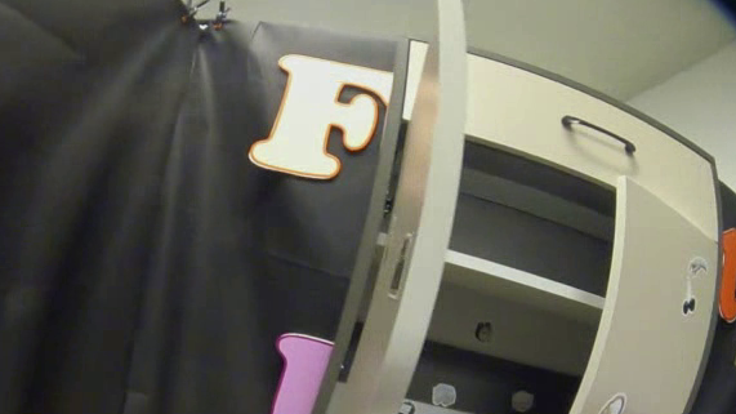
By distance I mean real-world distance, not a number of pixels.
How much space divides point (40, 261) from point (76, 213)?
3.81 inches

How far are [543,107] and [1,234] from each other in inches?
25.69

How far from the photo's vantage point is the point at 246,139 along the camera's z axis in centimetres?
77.8

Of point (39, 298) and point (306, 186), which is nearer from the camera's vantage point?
point (39, 298)

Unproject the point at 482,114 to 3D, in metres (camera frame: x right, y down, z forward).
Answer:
(0.138, -0.124, 0.460)

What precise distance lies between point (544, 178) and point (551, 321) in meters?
0.30

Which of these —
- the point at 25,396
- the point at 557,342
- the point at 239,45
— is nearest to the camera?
the point at 25,396

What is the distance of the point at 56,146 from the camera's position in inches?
15.98

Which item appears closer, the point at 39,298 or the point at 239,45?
the point at 39,298

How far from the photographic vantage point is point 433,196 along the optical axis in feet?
0.62

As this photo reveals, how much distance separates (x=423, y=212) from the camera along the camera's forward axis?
0.618 feet

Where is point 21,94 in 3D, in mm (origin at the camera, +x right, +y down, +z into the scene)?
(-357, -176, 331)

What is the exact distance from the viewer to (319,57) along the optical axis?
837 millimetres

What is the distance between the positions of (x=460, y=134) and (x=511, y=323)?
0.52 meters

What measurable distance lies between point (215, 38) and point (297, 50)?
0.19 m

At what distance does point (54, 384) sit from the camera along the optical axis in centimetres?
40.1

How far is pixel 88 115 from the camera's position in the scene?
467mm

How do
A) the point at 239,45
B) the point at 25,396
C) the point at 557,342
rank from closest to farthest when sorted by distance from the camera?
the point at 25,396, the point at 557,342, the point at 239,45

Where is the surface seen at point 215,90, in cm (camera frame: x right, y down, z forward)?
(-29.1, -28.8, 80.0)

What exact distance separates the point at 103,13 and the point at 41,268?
0.43m

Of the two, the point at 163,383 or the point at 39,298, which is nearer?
the point at 39,298

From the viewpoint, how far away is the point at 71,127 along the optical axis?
433 mm

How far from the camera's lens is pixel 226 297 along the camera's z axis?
714 mm
